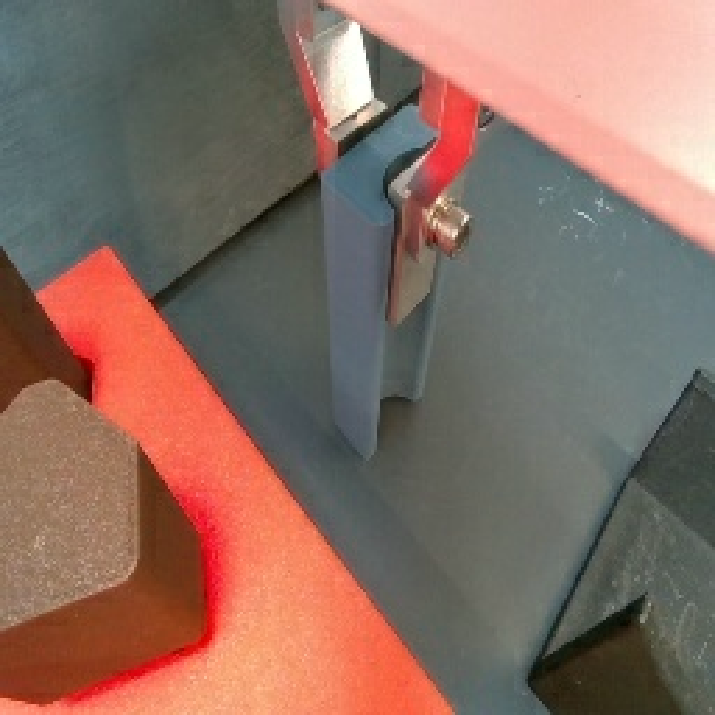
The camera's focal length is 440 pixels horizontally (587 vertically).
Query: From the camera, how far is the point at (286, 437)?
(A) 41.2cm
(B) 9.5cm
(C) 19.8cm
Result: C
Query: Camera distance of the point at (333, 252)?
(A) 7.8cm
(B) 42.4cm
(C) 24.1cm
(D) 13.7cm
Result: D
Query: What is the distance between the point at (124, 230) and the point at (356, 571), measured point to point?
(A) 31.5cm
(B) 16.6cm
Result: B
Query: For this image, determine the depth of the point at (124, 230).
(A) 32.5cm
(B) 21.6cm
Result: B
